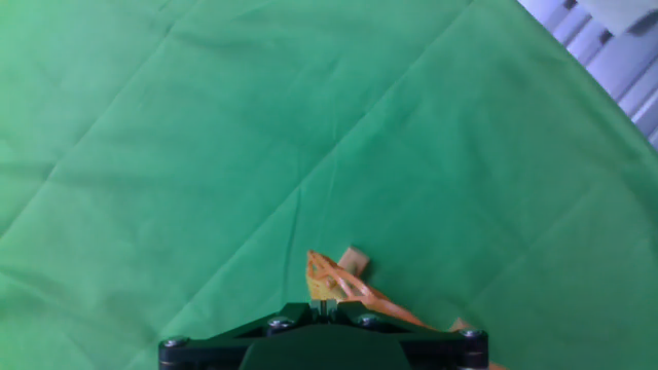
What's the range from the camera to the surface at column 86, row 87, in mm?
~440mm
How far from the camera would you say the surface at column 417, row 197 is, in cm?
~40.9cm
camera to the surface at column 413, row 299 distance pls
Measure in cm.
~41.8cm
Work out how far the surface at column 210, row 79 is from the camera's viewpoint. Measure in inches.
~16.7in
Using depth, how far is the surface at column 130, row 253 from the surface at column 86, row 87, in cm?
~16.2cm
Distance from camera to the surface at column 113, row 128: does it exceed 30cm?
yes
